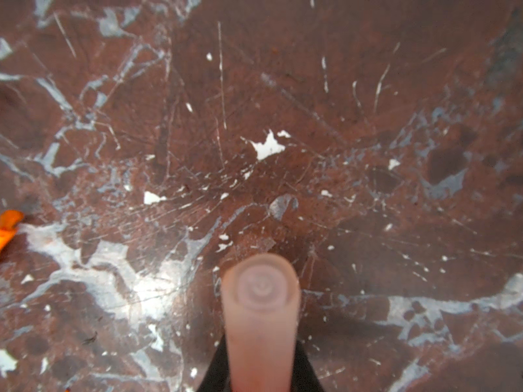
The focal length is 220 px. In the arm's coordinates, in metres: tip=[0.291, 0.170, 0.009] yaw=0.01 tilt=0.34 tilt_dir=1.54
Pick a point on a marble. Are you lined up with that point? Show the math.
Marble: pixel (357, 136)
Going straight down, the gripper lands at: (254, 319)
Offset right in the picture: about 0.042 m
Offset up in the picture: about 0.073 m
Picture right, in the arm's axes = (cos(yaw), sin(yaw)) = (cos(0.01), sin(0.01)) = (1.000, 0.010)
Picture up, in the arm's axes = (-sin(yaw), cos(yaw)) = (-0.010, 1.000)
Move = offset right * picture right + offset up * picture up = 0.042 * (1.000, 0.010) + 0.073 * (-0.010, 1.000) = (0.041, 0.073) m
New position = tip + move = (0.291, 0.170) + (0.041, 0.073) = (0.332, 0.243) m
Distance to move = sqrt(0.041^2 + 0.073^2) = 0.084 m
Lined up (within 0.02 m)? 0.084 >= 0.02, so no
